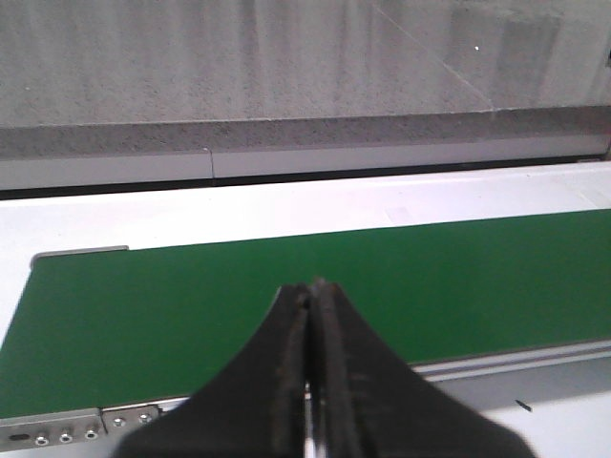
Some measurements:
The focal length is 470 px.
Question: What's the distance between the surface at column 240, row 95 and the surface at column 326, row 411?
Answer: 59 cm.

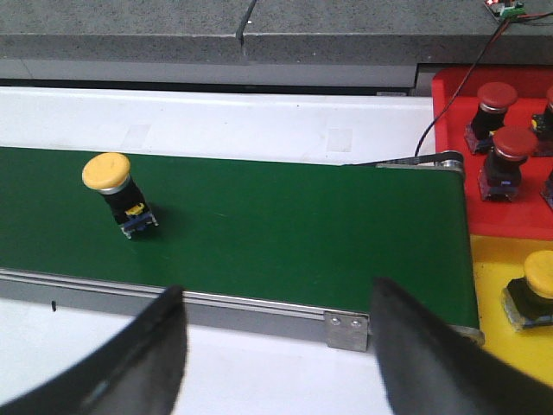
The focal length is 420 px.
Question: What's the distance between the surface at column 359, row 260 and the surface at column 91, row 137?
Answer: 43 cm.

